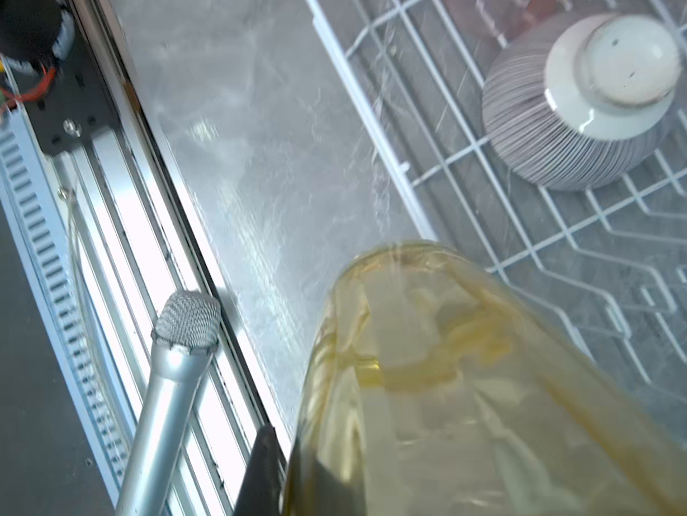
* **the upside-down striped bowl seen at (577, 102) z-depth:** 0.223m
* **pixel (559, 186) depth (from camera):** 0.263m
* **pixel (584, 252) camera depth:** 0.298m
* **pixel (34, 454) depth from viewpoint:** 0.293m
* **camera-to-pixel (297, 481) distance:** 0.077m
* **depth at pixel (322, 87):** 0.296m
